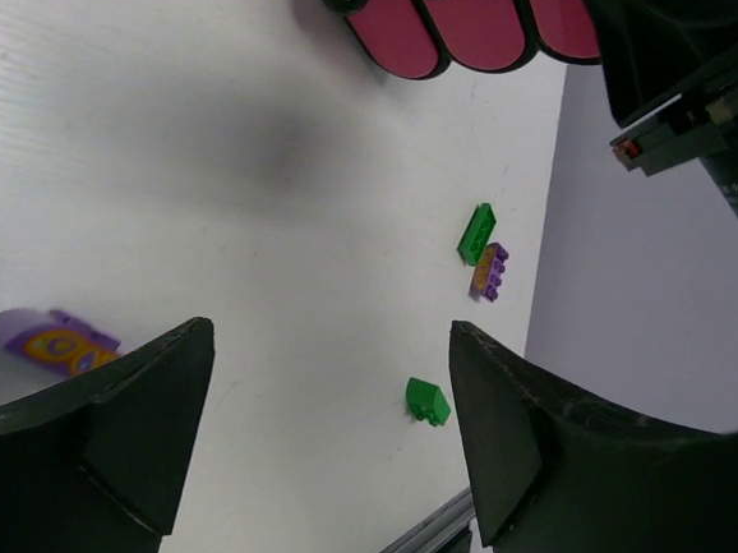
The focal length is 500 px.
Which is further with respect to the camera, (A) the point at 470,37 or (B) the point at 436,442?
(B) the point at 436,442

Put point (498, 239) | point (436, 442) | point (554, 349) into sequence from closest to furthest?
point (436, 442) → point (498, 239) → point (554, 349)

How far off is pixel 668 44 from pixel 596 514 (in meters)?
0.208

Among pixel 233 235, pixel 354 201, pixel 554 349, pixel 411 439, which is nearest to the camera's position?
pixel 233 235

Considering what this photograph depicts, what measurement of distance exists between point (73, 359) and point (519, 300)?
601 mm

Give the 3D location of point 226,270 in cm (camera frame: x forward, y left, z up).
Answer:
(29.4, 8.4, 0.4)

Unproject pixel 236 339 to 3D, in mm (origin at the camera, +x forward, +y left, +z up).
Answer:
(308, 82, -39)

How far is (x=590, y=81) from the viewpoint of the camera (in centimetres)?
75.2

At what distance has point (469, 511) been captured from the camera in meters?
0.650

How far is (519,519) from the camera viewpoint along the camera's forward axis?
3.54 inches

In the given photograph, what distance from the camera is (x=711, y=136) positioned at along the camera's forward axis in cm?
17.6

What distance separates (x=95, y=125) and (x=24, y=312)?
0.289 feet

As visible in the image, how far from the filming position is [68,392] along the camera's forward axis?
0.086m

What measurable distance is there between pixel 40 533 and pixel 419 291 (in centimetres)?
42.4

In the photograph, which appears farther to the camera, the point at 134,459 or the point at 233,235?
the point at 233,235

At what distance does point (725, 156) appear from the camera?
18.4cm

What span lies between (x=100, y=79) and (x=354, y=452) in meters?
0.340

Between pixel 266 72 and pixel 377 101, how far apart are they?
4.45 inches

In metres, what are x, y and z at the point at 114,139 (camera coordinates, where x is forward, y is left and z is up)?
(0.229, 0.120, 0.064)

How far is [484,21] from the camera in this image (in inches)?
11.62

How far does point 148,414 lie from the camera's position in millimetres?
101

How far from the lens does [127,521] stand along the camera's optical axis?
92 millimetres
